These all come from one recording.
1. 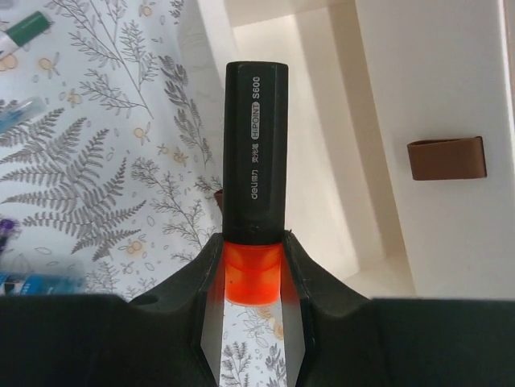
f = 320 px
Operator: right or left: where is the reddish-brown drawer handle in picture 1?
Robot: Right
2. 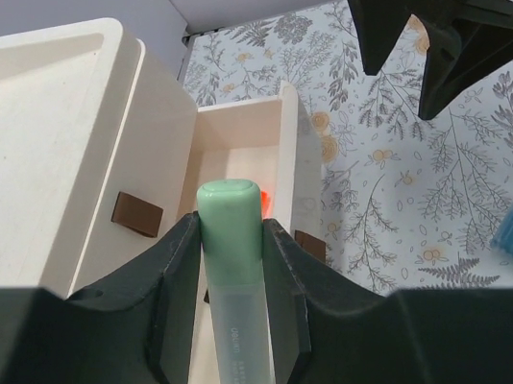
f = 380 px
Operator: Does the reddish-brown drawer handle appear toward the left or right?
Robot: Left
